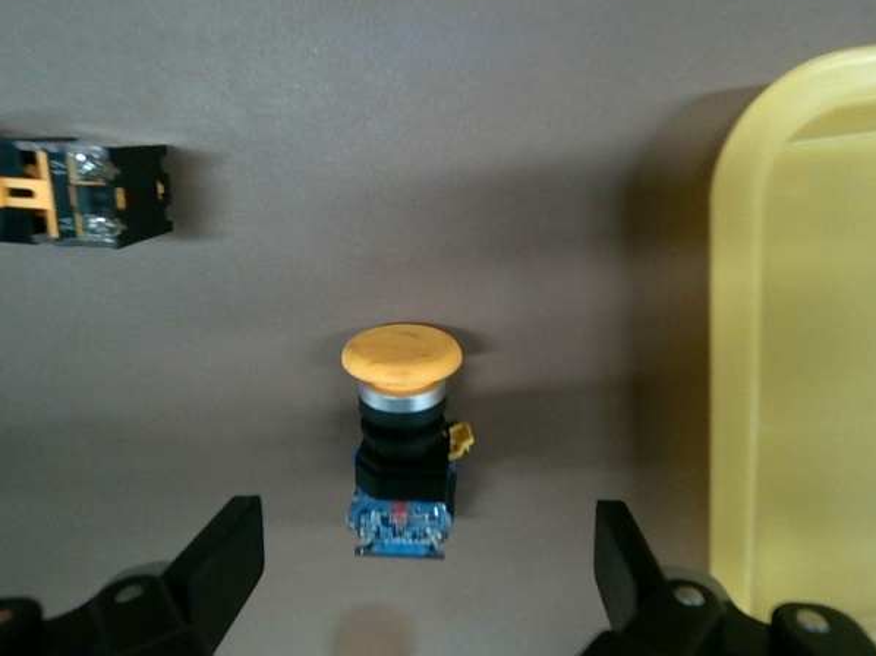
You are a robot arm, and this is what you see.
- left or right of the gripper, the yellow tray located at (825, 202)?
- Right.
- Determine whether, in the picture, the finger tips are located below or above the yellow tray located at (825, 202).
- Below.
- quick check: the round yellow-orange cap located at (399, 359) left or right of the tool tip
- Left.
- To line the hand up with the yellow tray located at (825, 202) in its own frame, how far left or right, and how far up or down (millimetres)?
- Right: 128 millimetres, up: 91 millimetres.
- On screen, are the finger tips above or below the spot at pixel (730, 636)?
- Above.
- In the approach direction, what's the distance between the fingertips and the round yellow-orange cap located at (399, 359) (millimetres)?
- About 18 millimetres.
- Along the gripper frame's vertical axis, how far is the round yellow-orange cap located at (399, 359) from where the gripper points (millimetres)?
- Up: 41 millimetres.
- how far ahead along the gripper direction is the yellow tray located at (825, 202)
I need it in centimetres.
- About 3.2 centimetres.
